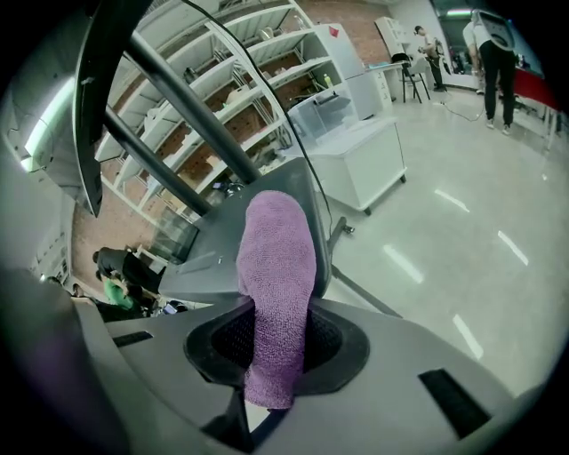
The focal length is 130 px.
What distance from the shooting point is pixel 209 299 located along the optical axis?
0.163m

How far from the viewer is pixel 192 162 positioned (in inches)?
64.96

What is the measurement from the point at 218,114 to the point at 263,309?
5.231 ft

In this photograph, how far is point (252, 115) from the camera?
5.125 feet

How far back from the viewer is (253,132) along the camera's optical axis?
1713 millimetres

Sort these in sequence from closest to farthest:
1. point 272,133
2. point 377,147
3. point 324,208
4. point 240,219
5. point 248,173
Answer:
point 240,219, point 248,173, point 377,147, point 324,208, point 272,133

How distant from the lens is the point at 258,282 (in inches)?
3.31

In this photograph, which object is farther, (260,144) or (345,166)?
(260,144)

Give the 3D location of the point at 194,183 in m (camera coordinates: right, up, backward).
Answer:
(-1.055, 0.560, -1.418)

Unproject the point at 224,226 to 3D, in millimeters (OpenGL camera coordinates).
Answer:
(-107, 6, -241)

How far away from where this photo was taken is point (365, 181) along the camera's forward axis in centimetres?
62.6

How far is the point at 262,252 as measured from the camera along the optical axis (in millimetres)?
93

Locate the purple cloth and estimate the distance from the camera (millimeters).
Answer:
(277,275), 83 millimeters

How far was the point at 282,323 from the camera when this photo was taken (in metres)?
0.069

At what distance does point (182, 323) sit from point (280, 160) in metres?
1.779

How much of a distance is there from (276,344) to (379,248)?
74.3cm

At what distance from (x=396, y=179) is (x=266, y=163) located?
4.964ft

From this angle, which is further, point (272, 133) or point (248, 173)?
point (272, 133)
